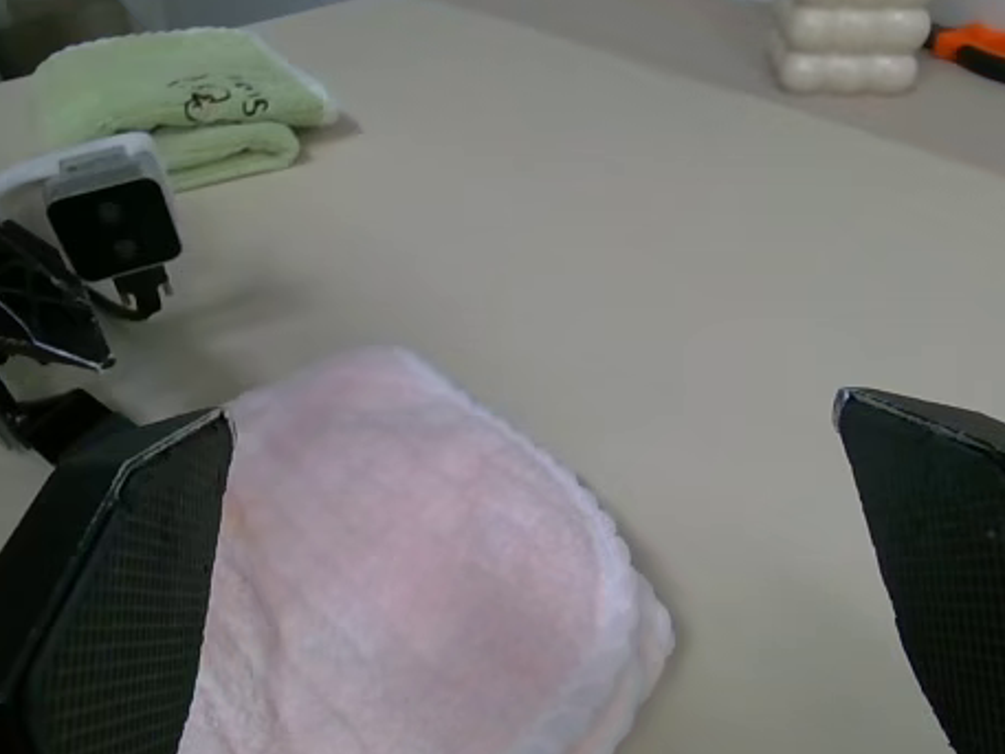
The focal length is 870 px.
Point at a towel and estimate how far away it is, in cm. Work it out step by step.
Location: (223, 104)
Edge pixels: (43, 121), (328, 97)
Size in the image = sqrt((328 - 43)^2 + (121 - 97)^2) = 286 px
Physical size: about 15.8 cm
Depth = focal length * physical size / size in the image = 870 * 15.8 / 286 = 48.1 cm
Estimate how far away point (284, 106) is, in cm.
49.8
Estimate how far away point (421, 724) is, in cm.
21.1
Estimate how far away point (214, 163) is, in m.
0.488
